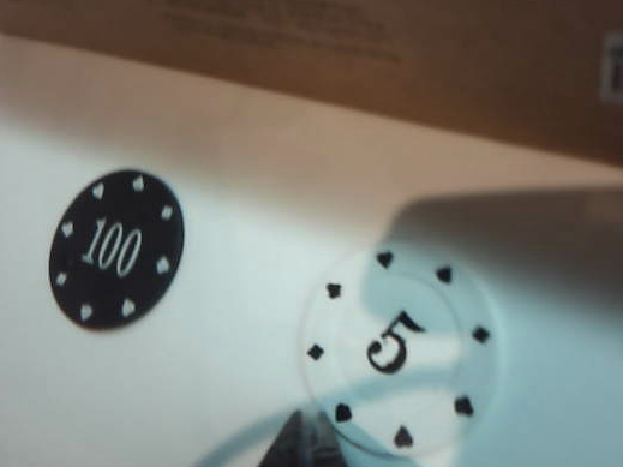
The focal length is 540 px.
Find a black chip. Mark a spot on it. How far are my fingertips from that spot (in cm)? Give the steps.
Where the fingertips would meet: pixel (310, 413), depth: about 9.6 cm
Black chip: pixel (118, 241), depth: about 13.3 cm
Forward = object depth - fingertip depth = 13.3 - 9.6 = 3.7 cm
Right of the fingertips: about -5.0 cm
Down from the fingertips: about -2.7 cm
Distance = sqrt(forward^2 + right^2 + down^2) = sqrt(3.7^2 + (-5.0)^2 + (-2.7)^2) = 6.8 cm
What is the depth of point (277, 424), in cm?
11.1
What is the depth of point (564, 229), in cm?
10.1
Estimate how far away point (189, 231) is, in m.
0.128
